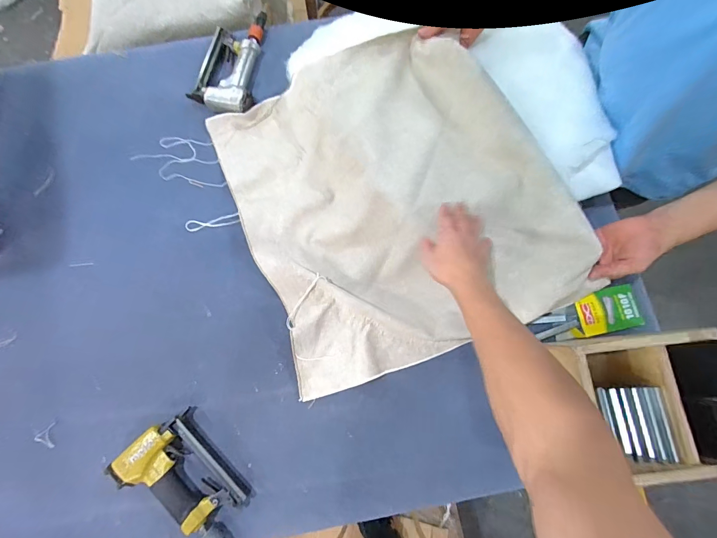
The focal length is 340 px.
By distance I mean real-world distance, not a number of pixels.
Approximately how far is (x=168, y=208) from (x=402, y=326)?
52.2cm

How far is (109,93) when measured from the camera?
2.481 ft

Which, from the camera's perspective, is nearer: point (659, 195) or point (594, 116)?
point (594, 116)

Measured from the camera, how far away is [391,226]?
2.026 feet

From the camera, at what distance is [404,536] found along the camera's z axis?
102.4cm

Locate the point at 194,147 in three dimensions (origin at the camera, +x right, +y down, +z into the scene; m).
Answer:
(-0.343, -0.254, 0.722)

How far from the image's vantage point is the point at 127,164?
0.709 metres

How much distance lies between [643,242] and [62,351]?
3.335 feet

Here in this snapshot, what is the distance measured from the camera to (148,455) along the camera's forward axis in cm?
56.2

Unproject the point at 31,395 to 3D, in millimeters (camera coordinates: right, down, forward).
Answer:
(-581, 224, 612)

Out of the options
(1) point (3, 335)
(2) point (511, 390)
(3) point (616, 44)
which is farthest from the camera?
(1) point (3, 335)

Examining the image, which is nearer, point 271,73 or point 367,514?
point 367,514

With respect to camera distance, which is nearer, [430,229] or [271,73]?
[430,229]

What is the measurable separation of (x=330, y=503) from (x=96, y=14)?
1475 mm

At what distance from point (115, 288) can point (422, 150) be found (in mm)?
637

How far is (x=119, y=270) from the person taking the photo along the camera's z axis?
67.4cm

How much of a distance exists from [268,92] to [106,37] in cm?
72.5

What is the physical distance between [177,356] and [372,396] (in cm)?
36.3

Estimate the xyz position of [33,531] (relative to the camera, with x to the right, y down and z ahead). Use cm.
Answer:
(-53.4, 43.2, 56.7)

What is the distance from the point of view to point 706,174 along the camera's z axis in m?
0.604

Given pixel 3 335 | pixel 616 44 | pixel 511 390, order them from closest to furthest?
pixel 511 390, pixel 616 44, pixel 3 335

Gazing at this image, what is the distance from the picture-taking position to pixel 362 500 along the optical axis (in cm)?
59.1

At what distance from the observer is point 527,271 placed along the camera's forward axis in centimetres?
60.1
